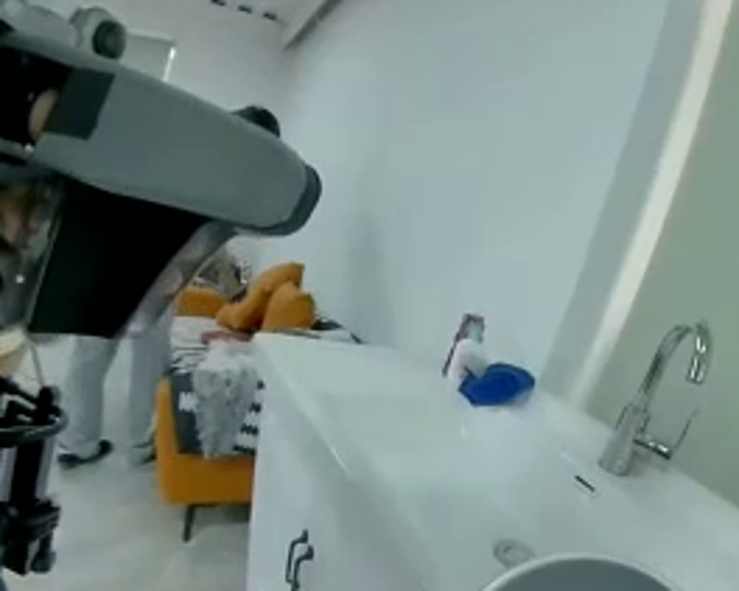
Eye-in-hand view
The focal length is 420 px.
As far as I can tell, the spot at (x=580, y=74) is 90 centimetres from the camera.
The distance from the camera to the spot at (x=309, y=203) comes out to 13 centimetres.
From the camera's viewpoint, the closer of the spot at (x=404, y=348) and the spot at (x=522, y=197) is the spot at (x=522, y=197).
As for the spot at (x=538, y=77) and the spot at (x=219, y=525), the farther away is the spot at (x=219, y=525).
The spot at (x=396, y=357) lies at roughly 93 centimetres from the camera.
